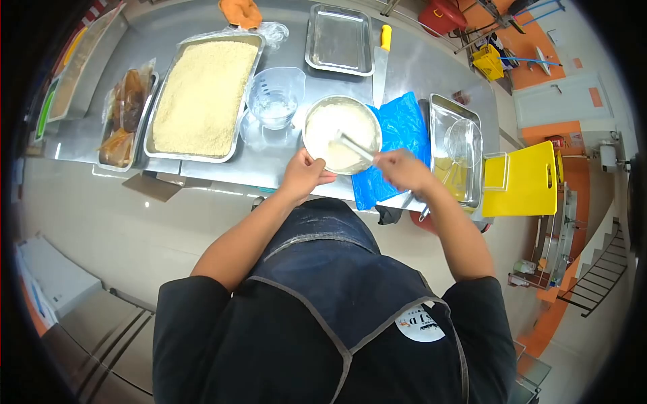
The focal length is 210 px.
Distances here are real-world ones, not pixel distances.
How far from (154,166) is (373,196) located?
2.142 feet

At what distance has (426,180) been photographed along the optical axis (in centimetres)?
33.1

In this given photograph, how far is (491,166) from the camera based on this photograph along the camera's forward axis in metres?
0.65

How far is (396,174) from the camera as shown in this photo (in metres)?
0.37

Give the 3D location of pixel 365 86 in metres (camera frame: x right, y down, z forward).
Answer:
(0.113, -0.359, 0.544)

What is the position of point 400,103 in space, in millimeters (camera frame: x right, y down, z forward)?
(220, -313, 551)

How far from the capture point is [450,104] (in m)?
0.66

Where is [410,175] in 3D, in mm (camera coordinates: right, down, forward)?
(146, -53, 347)

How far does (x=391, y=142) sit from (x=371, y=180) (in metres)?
0.13

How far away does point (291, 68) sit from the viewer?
1.198 ft

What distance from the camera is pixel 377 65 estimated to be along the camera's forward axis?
1.764ft

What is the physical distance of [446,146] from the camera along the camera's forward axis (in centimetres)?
62.7

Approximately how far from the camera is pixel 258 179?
528 mm

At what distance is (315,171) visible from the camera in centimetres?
41.6
